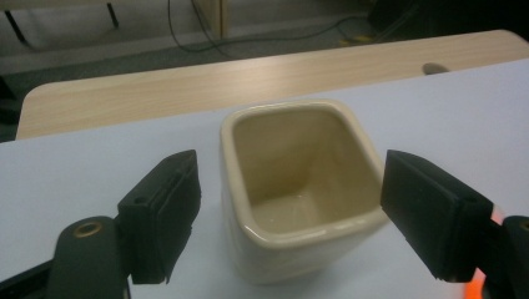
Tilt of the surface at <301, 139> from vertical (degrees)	5
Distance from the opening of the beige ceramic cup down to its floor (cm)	10.9
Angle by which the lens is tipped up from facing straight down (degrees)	35
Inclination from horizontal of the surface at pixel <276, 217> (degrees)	1
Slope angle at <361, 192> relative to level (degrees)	90
